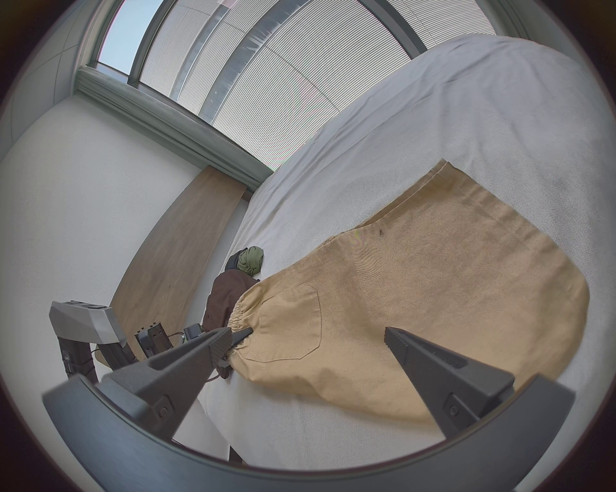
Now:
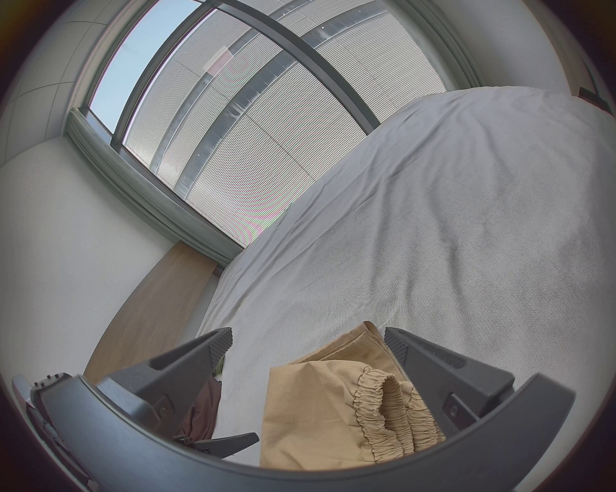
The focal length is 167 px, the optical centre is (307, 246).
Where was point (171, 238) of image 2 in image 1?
[199, 164]
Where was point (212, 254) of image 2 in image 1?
[242, 178]
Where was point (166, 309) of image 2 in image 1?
[197, 229]
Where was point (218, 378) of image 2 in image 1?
[257, 276]
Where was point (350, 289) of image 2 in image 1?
[418, 156]
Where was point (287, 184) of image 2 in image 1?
[324, 103]
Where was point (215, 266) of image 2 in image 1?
[245, 189]
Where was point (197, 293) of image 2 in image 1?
[227, 214]
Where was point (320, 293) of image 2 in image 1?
[382, 166]
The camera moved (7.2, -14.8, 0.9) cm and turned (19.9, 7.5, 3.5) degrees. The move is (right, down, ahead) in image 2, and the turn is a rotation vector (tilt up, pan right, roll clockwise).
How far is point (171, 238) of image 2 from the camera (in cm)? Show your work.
Match in image 1: (199, 164)
Lens distortion: too large to triangulate
Estimated depth ≈ 117.2 cm
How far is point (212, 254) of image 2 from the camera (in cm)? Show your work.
Match in image 1: (242, 178)
Lens distortion: too large to triangulate
Estimated depth ≈ 128.8 cm
